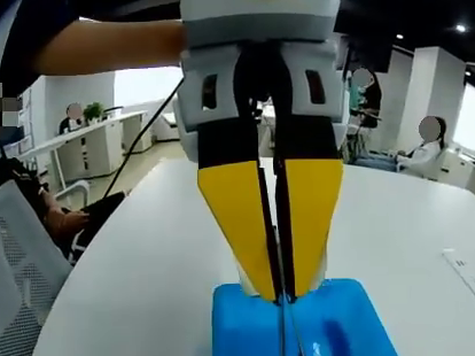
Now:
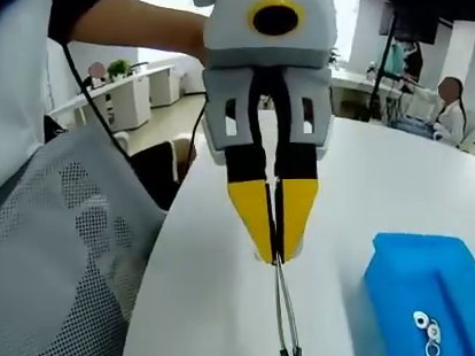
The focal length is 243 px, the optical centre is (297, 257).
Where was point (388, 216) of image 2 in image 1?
hidden
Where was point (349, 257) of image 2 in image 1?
hidden
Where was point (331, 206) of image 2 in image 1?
[216, 249]
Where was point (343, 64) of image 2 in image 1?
hidden
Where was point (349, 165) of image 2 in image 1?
hidden
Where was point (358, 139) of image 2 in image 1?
hidden
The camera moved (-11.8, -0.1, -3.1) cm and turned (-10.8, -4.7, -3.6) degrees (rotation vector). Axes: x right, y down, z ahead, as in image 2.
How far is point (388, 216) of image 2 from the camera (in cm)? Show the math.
Match in image 1: hidden, so can't triangulate
Estimated depth ~ 32.0 cm
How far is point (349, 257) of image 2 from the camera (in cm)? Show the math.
Match in image 1: hidden, so can't triangulate
Estimated depth ~ 25.9 cm
